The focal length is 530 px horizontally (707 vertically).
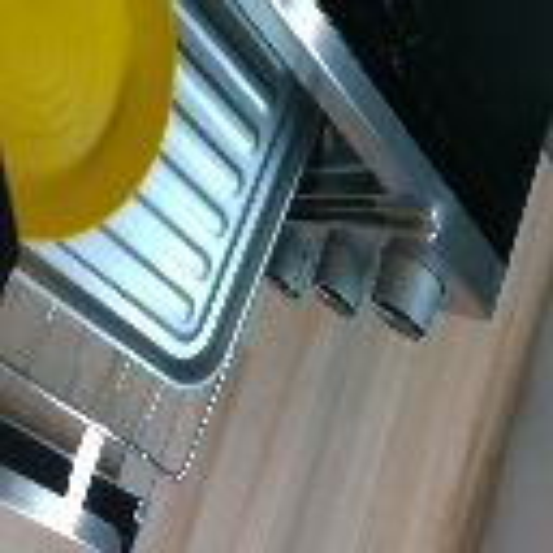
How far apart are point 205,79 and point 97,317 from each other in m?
0.12

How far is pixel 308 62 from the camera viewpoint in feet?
0.71

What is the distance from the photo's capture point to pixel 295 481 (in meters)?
0.47

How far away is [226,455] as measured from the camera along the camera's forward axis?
436 mm

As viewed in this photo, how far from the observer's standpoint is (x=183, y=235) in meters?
0.31

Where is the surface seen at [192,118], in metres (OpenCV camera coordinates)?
(-0.049, -0.067, 0.307)

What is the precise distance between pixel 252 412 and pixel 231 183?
178 mm

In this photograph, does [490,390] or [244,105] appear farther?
[490,390]

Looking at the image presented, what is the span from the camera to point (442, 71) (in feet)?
0.81

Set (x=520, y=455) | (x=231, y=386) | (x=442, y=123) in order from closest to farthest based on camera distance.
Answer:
(x=442, y=123), (x=231, y=386), (x=520, y=455)

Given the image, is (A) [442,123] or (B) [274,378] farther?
(B) [274,378]

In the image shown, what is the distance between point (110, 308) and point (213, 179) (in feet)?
0.27

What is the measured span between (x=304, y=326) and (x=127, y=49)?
0.832 feet

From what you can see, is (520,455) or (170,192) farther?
(520,455)

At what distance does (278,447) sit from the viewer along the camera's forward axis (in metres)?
0.46

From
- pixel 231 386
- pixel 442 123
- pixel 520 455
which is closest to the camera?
pixel 442 123

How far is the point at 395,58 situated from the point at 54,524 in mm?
293

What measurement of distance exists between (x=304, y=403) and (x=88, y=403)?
183 millimetres

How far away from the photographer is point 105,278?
0.29 meters

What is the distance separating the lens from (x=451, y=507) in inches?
22.49

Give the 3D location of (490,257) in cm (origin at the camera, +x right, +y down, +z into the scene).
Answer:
(10.7, -0.7, 27.1)

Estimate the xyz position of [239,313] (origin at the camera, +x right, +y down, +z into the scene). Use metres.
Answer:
(-0.023, 0.017, 0.323)

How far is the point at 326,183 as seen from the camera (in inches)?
12.56
